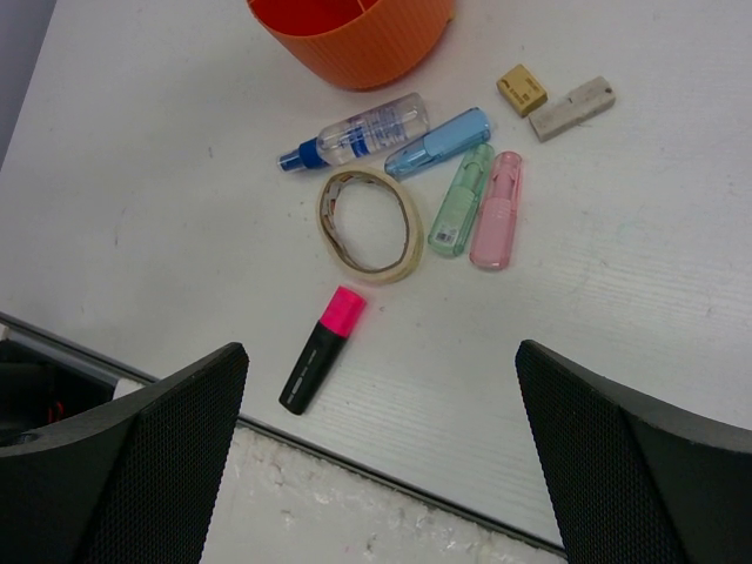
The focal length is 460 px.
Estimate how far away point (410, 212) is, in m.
0.343
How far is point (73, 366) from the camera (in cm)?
46.8
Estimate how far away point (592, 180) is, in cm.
31.1
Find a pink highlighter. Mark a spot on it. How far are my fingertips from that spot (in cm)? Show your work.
Where the fingertips would meet: pixel (381, 345), depth ≈ 14.9 cm
Pink highlighter: pixel (323, 349), depth ≈ 35.0 cm
Forward = object depth - fingertip depth = 35.0 - 14.9 = 20.1 cm
Right of the fingertips ≈ -4.5 cm
Down from the fingertips ≈ 2.8 cm
Total distance = sqrt(forward^2 + right^2 + down^2) = sqrt(20.1^2 + (-4.5)^2 + 2.8^2) = 20.8 cm
